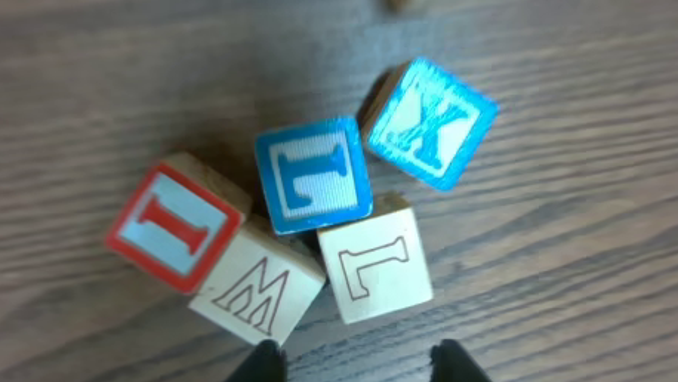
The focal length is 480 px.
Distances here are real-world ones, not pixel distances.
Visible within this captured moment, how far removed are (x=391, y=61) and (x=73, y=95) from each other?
10.8 centimetres

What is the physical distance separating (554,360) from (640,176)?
7.9cm

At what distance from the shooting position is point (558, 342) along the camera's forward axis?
18.7 cm

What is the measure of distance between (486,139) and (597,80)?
0.153 feet

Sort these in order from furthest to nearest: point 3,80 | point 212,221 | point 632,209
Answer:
point 632,209 > point 3,80 > point 212,221

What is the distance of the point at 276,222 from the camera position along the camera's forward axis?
0.143 m

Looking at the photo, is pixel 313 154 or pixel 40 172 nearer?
pixel 313 154

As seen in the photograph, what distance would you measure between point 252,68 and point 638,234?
0.158 meters

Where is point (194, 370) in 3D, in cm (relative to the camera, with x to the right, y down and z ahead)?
(-5.4, 6.7, 17.9)

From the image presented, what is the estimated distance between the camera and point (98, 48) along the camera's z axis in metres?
0.161

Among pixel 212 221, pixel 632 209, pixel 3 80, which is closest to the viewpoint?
pixel 212 221

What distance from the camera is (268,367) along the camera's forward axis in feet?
0.264

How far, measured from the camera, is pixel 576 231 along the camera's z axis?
0.594ft

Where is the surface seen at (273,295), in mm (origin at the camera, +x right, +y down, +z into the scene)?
(-20, 31, 145)

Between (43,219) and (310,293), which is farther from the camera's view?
(43,219)

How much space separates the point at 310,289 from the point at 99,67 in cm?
10.2

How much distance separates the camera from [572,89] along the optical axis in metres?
0.173

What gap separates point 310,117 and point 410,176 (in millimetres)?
42

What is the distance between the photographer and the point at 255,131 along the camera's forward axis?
0.552 feet

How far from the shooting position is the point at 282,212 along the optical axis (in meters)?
0.142

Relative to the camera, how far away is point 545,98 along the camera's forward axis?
0.173 m

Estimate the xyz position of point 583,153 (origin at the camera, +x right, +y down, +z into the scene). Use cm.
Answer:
(9.2, -1.4, 17.7)
